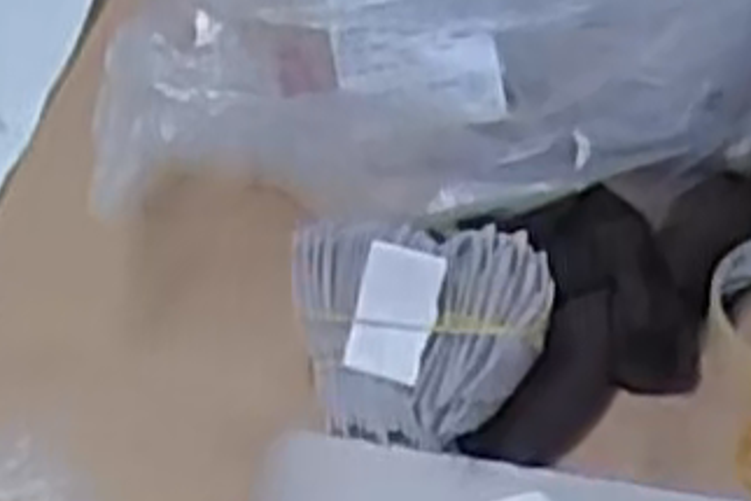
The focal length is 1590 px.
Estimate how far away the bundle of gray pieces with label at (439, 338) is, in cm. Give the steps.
Edge pixels: (294, 301), (554, 301)
True size ~ 10.6 cm
Size in pixels = 554 - 294 = 260 px
Depth = focal length * true size / size in pixels = 1590 * 10.6 / 260 = 64.8 cm
